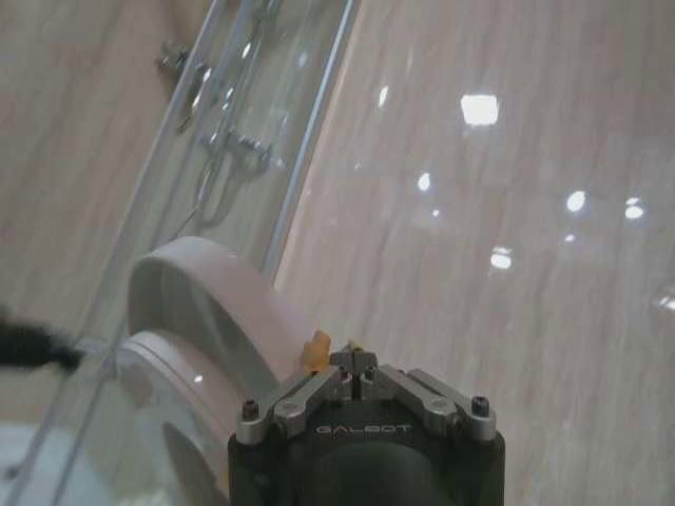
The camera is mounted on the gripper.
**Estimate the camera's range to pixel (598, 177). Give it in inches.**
about 21.7 inches

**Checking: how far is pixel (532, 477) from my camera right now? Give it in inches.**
about 19.2 inches

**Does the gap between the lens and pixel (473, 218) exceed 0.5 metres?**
yes

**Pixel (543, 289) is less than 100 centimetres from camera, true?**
yes

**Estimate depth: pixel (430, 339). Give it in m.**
about 0.590 metres

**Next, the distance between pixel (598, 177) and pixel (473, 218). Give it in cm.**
about 19.7 centimetres

